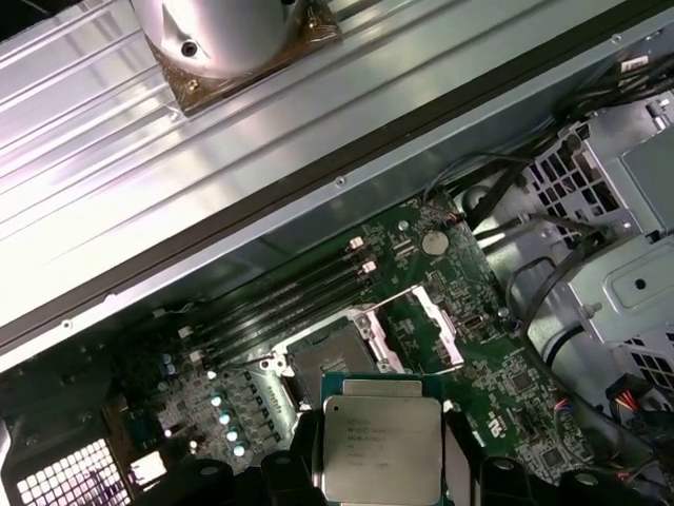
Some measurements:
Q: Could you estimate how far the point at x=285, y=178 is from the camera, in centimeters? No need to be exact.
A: 18 centimeters
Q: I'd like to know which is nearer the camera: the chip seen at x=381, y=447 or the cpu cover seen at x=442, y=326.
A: The chip
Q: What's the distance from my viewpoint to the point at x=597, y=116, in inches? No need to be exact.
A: 10 inches
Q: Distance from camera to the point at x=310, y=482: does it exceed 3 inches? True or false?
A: True
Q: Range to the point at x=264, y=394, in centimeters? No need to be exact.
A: 32 centimeters
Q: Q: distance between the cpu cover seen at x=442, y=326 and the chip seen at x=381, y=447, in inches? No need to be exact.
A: 5 inches
